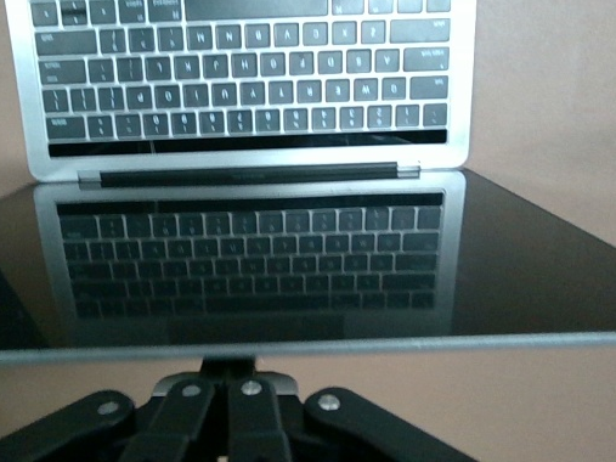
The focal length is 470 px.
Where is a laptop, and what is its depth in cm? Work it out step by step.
Location: (272, 27)
Opposite edges: (10, 31), (474, 31)
Size in pixels = 474 - 10 = 464 px
Actual size: about 30.3 cm
Distance from the camera = focal length * actual size / size in pixels = 470 * 30.3 / 464 = 30.7 cm
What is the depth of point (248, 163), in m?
0.324
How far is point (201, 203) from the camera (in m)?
0.275
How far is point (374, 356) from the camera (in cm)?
36.0
